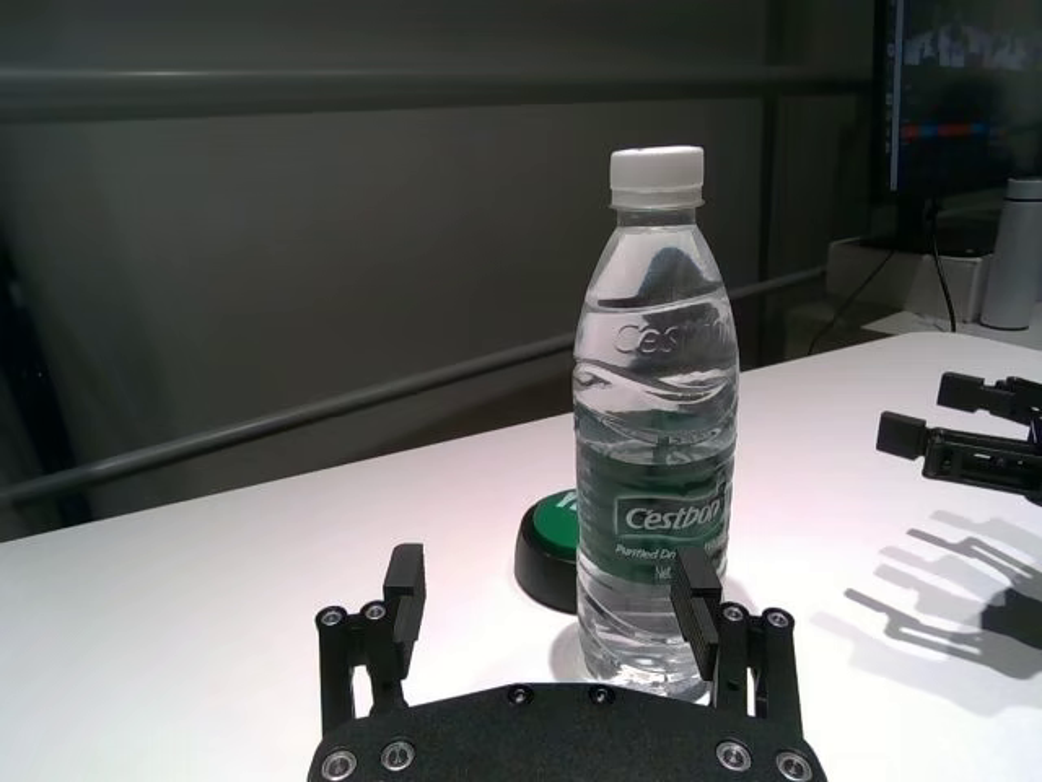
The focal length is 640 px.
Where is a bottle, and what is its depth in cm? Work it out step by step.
Position in the image: (656, 346)
Edges: (575, 418), (734, 425)
Size in pixels = √((734 - 575)² + (425 - 418)²) = 159 px
Physical size ≈ 6.2 cm
Depth = focal length × physical size / size in pixels = 640 × 6.2 / 159 = 25.0 cm
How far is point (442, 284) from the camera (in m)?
1.007
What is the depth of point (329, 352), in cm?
94.6
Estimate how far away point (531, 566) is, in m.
0.350
